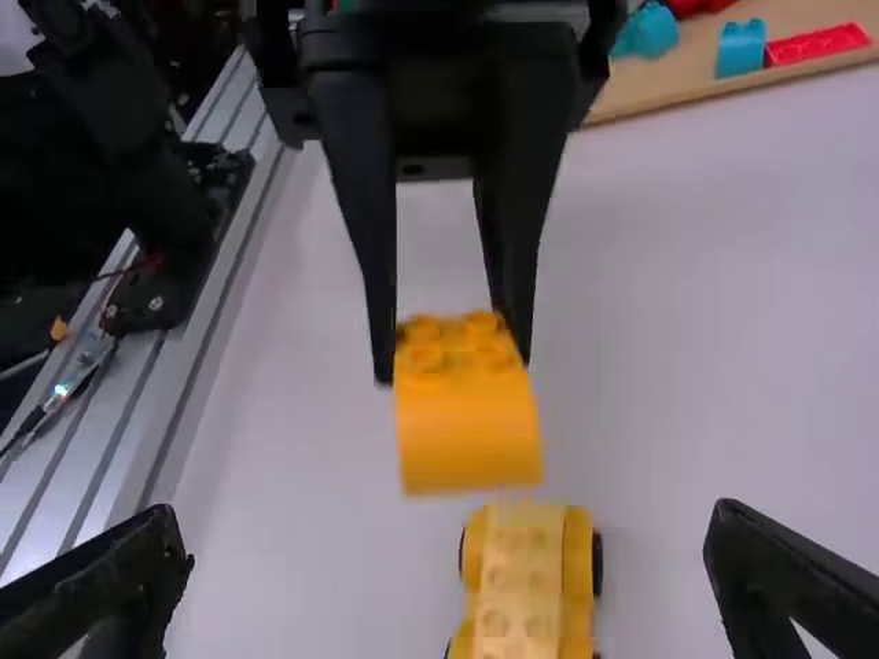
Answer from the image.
Considering only the block at (x=464, y=405) and the yellow car, is the yellow car in the background or the foreground? -> the background
Suppose the picture is drawn on a screen starting at its bottom row. Which shows up first, the yellow car or the block at (x=464, y=405)? -> the yellow car
Using a camera frame where z increases straight out from the lens, is the z value of the block at (x=464, y=405) smaller than that of the yellow car? -> yes
